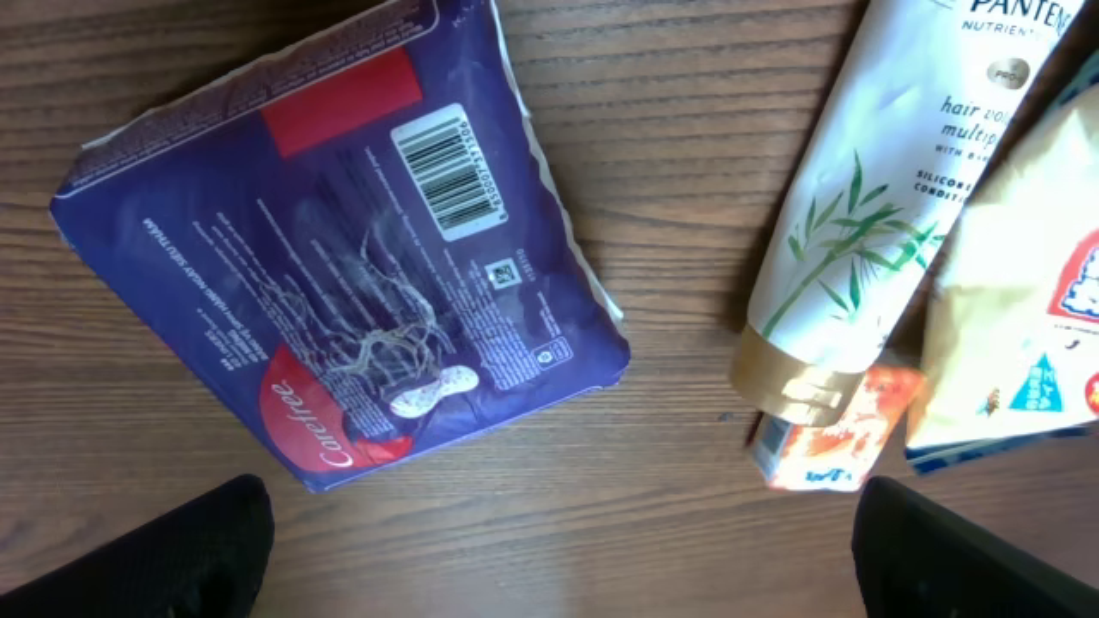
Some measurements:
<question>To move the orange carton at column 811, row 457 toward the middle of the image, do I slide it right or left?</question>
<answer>Left.</answer>
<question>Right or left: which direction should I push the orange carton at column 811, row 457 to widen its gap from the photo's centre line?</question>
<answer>Right.</answer>
